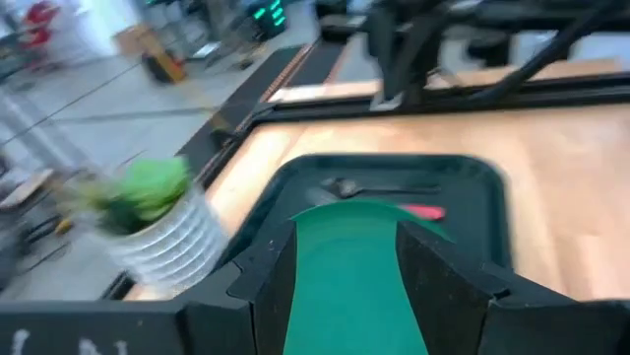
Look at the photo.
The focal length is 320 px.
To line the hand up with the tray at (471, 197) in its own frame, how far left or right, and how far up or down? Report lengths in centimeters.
19.9 centimeters right, then 11.6 centimeters down
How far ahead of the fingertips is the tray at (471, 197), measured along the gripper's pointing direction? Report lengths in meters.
0.306 meters
